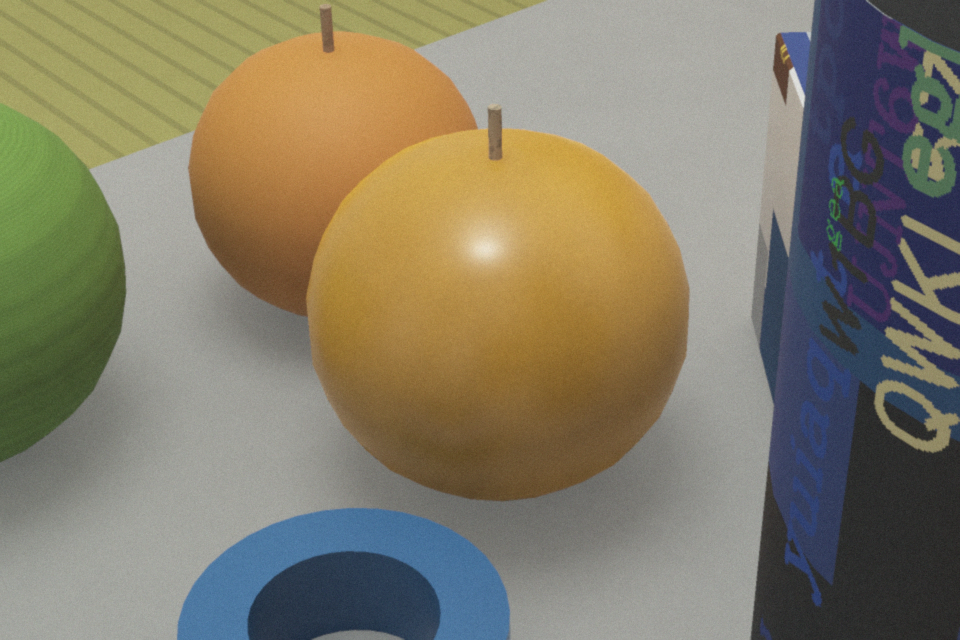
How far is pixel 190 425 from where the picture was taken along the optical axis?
34.6cm

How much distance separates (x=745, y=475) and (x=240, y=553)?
0.10m

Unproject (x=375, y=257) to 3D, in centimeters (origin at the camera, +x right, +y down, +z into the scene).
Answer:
(-1.9, -1.1, 29.1)

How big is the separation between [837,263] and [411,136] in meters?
0.19

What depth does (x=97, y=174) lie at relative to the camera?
1.438 ft

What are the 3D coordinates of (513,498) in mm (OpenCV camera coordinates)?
(6, 34, 310)

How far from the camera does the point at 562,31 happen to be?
0.51 m

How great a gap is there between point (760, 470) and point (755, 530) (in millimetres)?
18

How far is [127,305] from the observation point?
1.263 ft

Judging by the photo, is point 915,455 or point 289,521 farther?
point 289,521

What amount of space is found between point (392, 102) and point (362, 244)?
60 mm

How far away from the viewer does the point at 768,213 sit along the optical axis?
34.8 centimetres

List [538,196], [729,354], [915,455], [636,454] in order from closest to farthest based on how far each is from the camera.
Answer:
1. [915,455]
2. [538,196]
3. [636,454]
4. [729,354]

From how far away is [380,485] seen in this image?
1.078 feet

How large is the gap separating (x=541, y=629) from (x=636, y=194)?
8.1cm

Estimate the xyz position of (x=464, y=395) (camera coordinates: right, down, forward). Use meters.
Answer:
(-0.003, 0.013, 0.285)

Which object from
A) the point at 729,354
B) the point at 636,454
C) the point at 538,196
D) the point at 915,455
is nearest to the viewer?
the point at 915,455

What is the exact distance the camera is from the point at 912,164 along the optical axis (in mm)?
151

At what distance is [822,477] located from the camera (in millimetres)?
180

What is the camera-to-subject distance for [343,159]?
1.111 feet

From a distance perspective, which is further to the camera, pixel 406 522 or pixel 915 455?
pixel 406 522

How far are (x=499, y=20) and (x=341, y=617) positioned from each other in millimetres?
269
